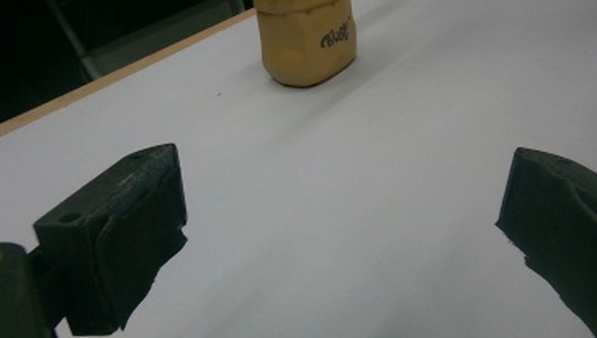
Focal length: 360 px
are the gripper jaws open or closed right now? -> The jaws are wide open with nothing between them.
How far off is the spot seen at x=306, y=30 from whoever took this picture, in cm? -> ~26.5 centimetres
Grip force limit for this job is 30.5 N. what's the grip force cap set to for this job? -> The grip force limit is 30.5 N.
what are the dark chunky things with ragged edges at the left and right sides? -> the gripper's fingers
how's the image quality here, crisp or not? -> dim and a bit soft/grainy
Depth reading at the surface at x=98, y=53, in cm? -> ~152.5 centimetres
